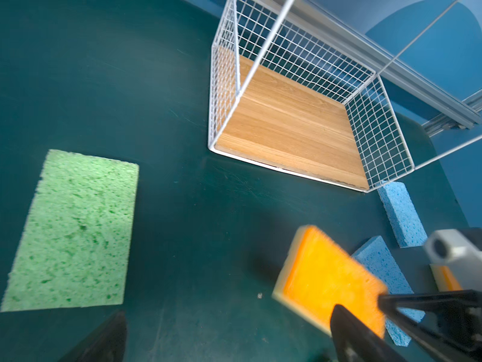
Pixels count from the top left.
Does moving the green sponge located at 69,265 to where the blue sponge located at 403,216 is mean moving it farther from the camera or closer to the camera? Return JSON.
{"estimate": "farther"}

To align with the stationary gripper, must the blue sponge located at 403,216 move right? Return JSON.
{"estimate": false}

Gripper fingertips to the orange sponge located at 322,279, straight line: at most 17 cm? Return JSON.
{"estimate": true}

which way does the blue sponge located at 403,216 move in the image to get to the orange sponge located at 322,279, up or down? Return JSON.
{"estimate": "down"}

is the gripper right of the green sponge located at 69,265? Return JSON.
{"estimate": true}

